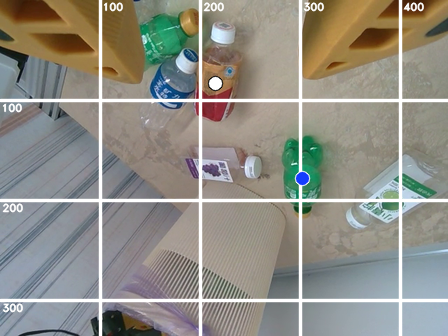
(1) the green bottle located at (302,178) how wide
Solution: 0.058 metres.
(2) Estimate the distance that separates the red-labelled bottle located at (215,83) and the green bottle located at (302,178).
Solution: 0.193 metres.
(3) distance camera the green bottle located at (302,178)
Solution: 0.422 metres.
